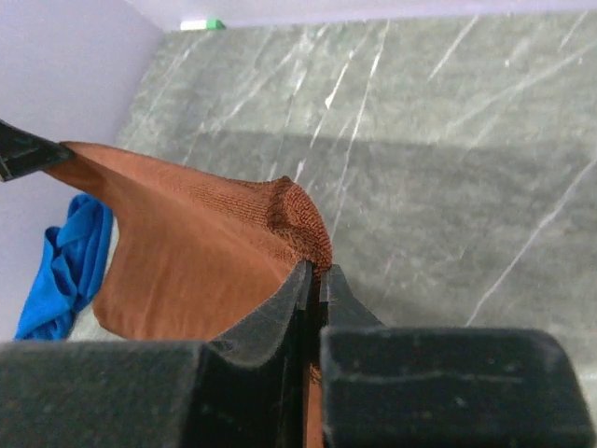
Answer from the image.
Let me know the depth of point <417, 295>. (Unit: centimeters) 28.6 centimeters from the camera.
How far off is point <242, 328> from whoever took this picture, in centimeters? The depth is 8.7 centimeters.
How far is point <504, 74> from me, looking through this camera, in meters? Approximately 0.284 meters.
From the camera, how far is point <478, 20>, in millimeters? Close to 312 millimeters.
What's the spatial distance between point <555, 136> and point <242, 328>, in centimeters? The distance is about 25.4 centimeters.
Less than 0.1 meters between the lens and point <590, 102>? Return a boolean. false
